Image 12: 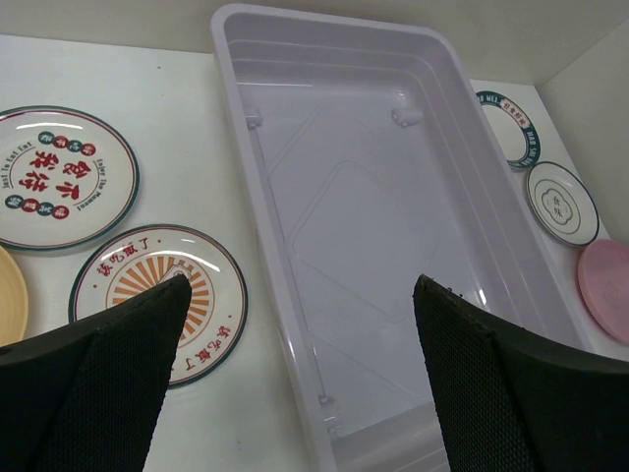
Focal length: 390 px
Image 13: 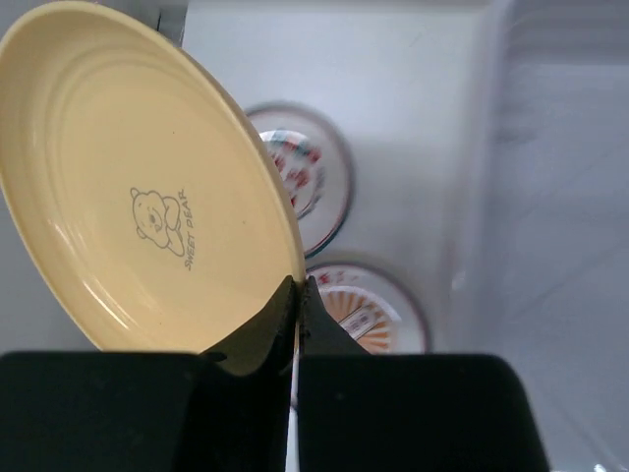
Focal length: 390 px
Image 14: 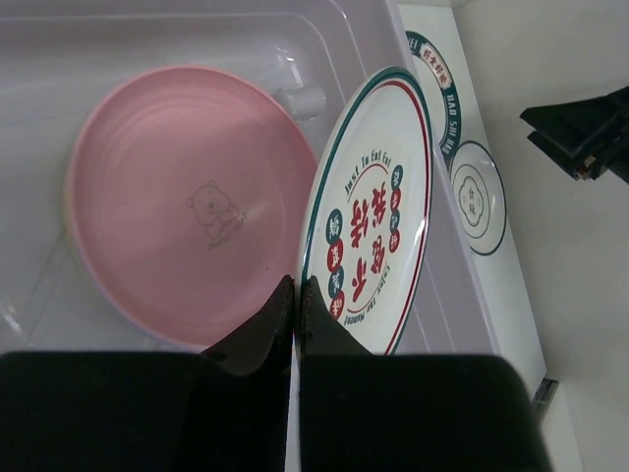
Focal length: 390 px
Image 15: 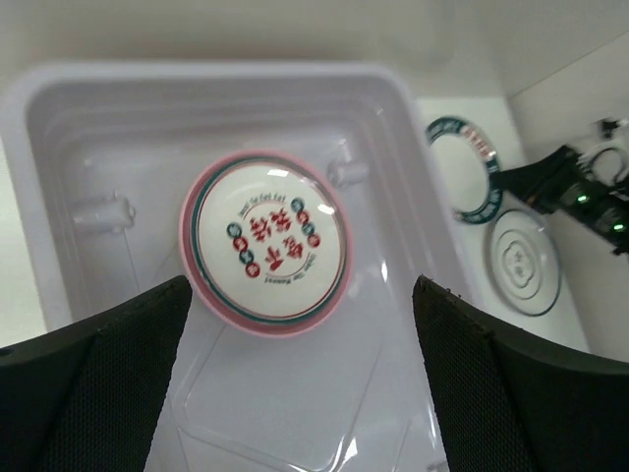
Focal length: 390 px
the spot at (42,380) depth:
7 centimetres.
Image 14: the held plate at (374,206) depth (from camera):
20 centimetres.
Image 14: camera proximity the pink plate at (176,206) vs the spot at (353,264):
The spot at (353,264).
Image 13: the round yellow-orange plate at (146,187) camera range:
18 centimetres.
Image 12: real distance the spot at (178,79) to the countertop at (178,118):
7 centimetres.
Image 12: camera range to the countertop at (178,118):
52 centimetres.
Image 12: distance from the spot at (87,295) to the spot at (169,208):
13 centimetres.
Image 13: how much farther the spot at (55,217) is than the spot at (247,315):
4 centimetres.
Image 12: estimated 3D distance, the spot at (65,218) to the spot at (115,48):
26 centimetres.
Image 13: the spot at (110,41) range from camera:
15 centimetres.
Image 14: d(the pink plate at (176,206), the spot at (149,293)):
6 centimetres.
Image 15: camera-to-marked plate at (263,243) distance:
41 centimetres.
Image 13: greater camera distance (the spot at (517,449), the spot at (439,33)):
The spot at (439,33).
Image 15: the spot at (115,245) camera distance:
37 centimetres.
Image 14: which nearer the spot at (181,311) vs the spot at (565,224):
The spot at (181,311).
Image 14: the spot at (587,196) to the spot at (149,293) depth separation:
37 centimetres.
